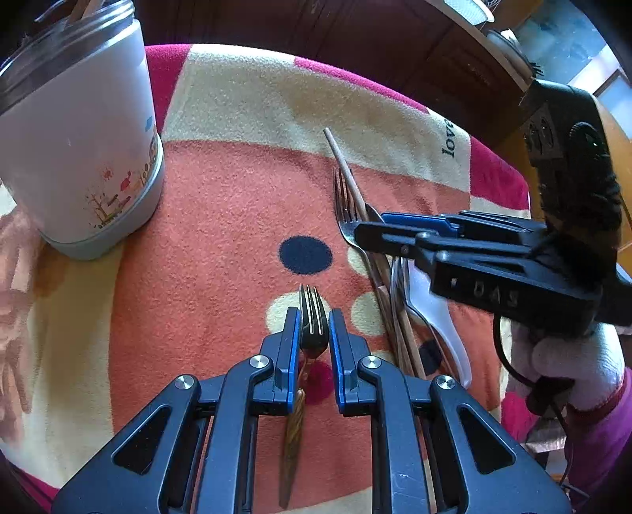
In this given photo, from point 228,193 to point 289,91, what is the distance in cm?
10.4

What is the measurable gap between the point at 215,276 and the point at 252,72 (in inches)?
6.50

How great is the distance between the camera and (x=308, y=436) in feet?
0.381

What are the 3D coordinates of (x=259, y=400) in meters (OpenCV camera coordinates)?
(-0.017, 0.044, 0.066)

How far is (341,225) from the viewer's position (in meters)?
0.178

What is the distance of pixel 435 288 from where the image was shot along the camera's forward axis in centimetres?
8.7

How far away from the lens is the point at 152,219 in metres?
0.129

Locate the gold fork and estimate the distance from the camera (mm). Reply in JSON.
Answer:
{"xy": [312, 328], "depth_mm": 117}

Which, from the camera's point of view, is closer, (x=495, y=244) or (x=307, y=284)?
(x=495, y=244)

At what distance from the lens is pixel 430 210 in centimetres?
22.0

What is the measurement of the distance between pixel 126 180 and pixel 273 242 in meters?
0.097

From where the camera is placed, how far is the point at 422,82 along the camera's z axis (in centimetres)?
68.7

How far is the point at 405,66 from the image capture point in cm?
63.6

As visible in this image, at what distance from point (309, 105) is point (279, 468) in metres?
0.265

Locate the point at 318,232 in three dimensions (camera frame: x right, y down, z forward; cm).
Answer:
(0.4, -1.9, 16.9)

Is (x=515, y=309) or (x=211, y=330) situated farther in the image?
(x=211, y=330)

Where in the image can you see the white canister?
(79, 150)

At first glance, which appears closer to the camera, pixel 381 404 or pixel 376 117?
pixel 381 404

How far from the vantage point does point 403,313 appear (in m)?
0.157
